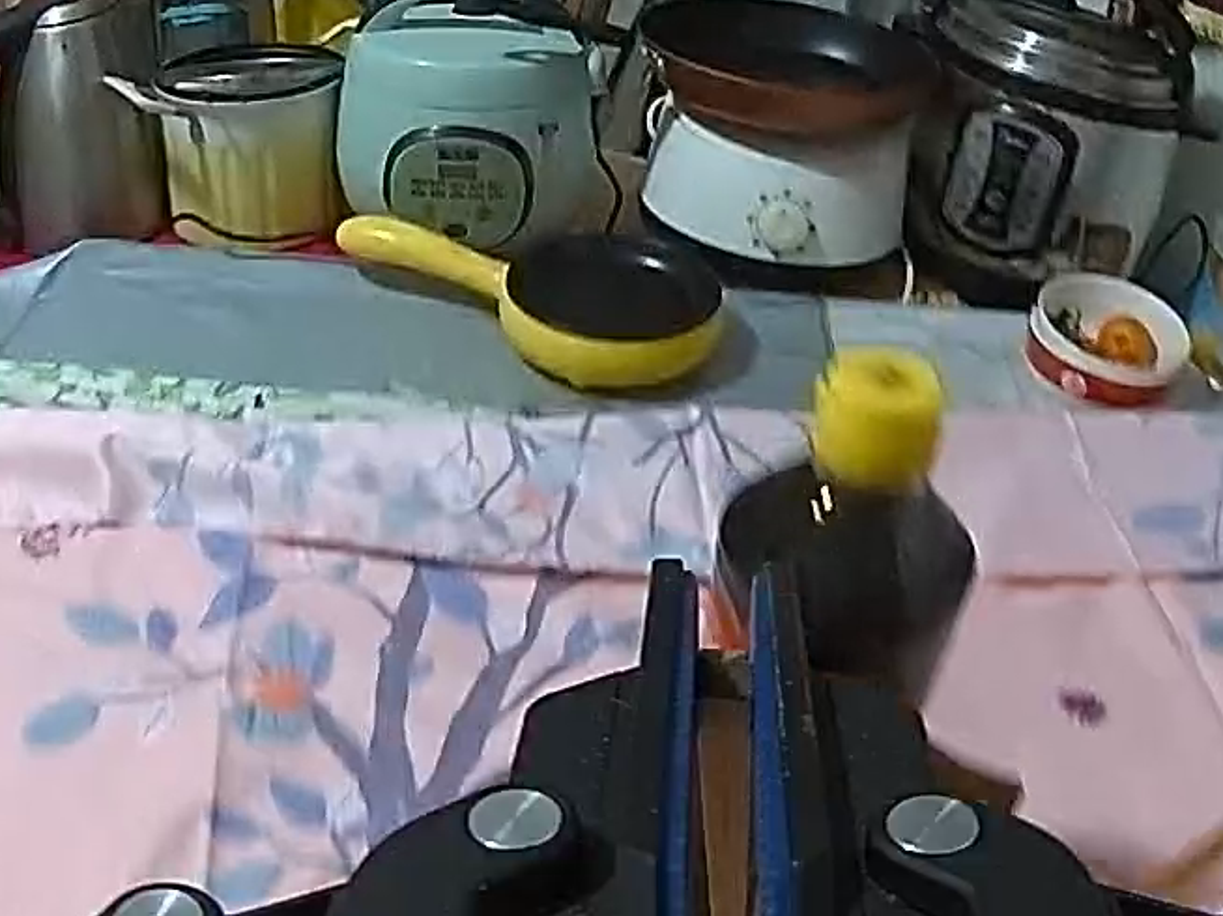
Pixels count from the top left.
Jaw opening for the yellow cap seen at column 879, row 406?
Around 3.4 cm, I'd say.

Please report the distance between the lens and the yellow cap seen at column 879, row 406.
Looks like 29.7 cm.

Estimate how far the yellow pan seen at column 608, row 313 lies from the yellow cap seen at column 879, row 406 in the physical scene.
My estimate is 48.8 cm.

